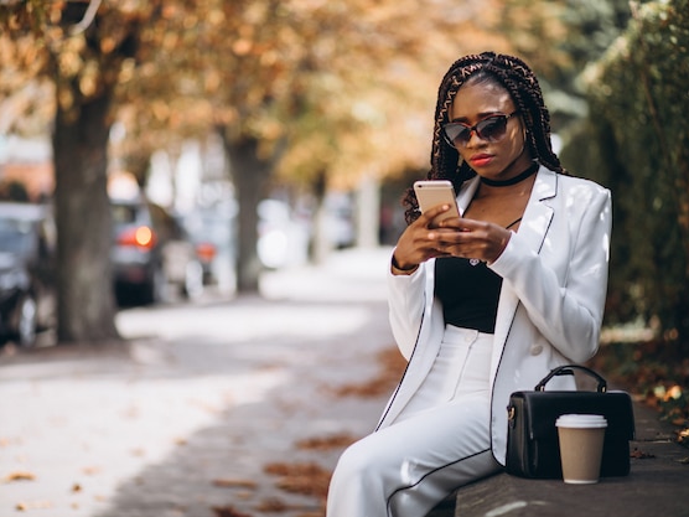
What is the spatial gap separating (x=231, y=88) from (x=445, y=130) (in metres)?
13.0

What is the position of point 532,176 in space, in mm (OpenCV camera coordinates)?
(640, -279, 4148)

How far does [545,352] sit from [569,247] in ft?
1.11

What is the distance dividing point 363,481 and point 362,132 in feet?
75.1

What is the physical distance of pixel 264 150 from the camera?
25.6 m

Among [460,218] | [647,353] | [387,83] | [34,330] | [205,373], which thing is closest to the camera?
[460,218]

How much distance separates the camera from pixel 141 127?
16.2 metres

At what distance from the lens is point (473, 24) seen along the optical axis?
729 inches

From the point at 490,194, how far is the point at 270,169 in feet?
69.7

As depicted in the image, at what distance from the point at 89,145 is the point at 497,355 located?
36.5 ft

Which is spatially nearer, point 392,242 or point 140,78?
point 140,78

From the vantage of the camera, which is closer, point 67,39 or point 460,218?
point 460,218

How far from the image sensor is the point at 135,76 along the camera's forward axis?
13816 mm

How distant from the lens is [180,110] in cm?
1704

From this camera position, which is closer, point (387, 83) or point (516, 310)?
point (516, 310)

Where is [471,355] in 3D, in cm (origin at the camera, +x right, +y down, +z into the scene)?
(41, 31, 393)

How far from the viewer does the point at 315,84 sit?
20607 millimetres

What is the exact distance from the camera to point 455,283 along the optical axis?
4037 millimetres

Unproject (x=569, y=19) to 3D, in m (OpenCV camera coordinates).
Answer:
(4.98, -5.29, 26.95)

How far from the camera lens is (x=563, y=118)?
29.8 meters

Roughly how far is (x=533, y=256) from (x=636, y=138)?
656 cm

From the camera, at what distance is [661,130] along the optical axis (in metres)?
6.93

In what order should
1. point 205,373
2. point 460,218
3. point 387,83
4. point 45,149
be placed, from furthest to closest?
point 45,149, point 387,83, point 205,373, point 460,218
